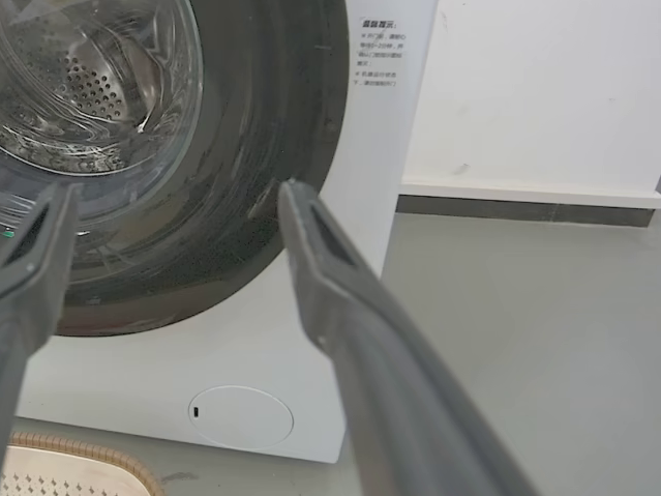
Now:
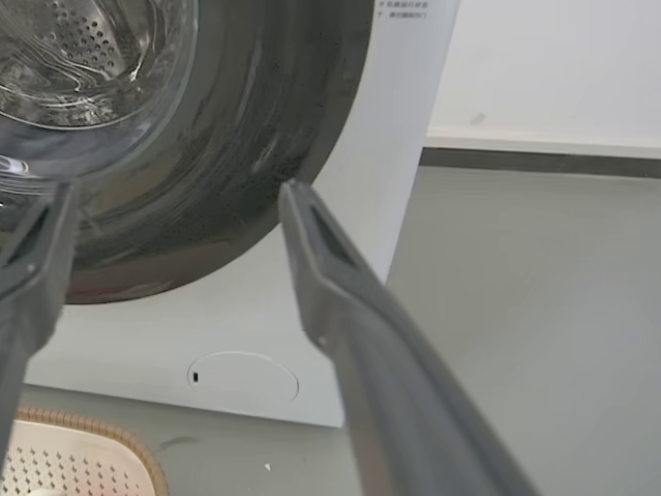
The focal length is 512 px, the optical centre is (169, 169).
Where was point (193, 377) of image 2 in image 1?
[194, 412]
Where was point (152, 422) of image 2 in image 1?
[154, 458]
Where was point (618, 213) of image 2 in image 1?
[599, 259]
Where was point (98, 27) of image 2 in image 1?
[107, 80]
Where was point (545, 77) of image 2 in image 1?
[524, 130]
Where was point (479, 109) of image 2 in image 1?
[464, 159]
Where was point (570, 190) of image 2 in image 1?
[553, 237]
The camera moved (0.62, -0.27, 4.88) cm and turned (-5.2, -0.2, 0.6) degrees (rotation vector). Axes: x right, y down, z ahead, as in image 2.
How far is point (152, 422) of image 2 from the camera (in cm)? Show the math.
In image 1: (154, 458)
Lens distortion: small
Corrected for the turn = (154, 458) rotated by (5.2, 0.2, -0.6) degrees = (159, 400)
Disparity in y = 400 - 422 = -22 px
Pixels from centre = 400 - 169 = 231 px
Depth = (focal length · move down - pixels from centre · move ahead) / disparity = (512 · (-0.27) - 231 · 4.88) / (-22) = (-138.24 - 1127.28) / (-22) = -1265.52 / (-22) = 57.5 cm
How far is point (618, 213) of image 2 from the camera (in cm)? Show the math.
In image 1: (599, 259)
Lens distortion: too large to triangulate
Estimated depth ≈ 83.8 cm
